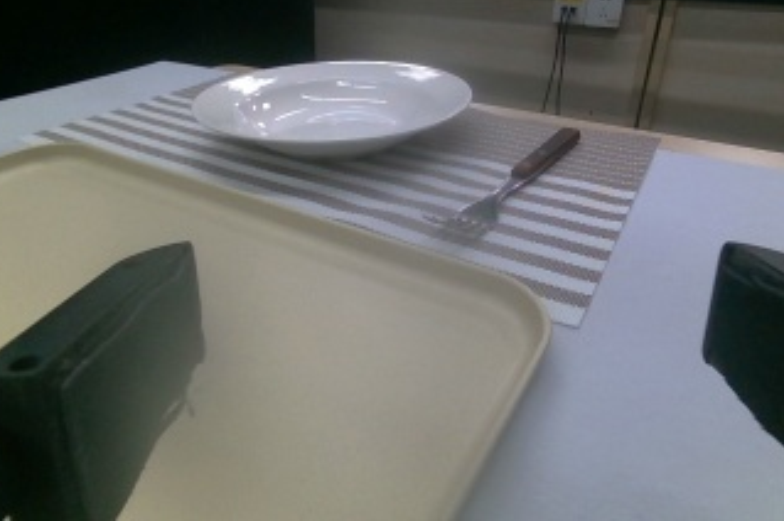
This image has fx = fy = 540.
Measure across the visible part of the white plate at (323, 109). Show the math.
True size: about 19.6 cm
Edges: (192, 109), (463, 109)
Apparent size = 463 - 192 = 271 px
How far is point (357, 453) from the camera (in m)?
0.17
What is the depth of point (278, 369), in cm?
20.1
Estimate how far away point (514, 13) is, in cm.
145.2
